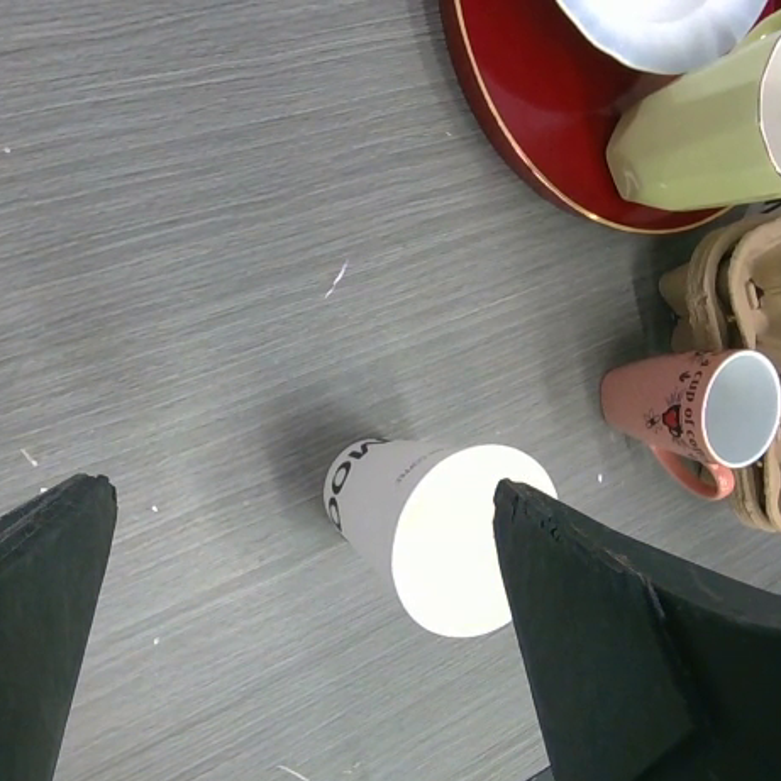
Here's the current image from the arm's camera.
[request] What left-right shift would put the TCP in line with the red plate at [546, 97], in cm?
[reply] Right: 14.9 cm.
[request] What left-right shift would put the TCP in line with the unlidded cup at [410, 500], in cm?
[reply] Right: 4.3 cm.
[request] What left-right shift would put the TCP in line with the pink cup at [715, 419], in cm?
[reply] Right: 25.4 cm.
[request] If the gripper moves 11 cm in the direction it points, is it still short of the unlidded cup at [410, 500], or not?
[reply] No.
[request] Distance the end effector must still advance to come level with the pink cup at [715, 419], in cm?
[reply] 17.5 cm.
